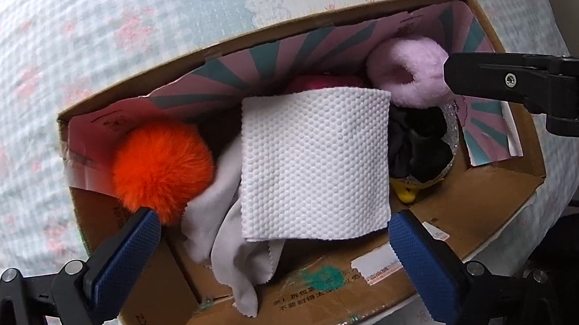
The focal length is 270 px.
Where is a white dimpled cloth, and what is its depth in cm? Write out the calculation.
Location: (315, 166)
Edges: (315, 90), (316, 238)
Apparent size = √((316 - 315)² + (238 - 90)²) = 148 px
Real size ≈ 9.5 cm
Depth = focal length · real size / apparent size = 270 · 9.5 / 148 = 17.3 cm
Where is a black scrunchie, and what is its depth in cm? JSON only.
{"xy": [419, 152], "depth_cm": 17.4}
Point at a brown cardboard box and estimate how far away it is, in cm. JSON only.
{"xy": [181, 318], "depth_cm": 16.0}
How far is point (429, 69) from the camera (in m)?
0.15
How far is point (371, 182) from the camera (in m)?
0.17
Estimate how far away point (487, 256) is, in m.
0.22
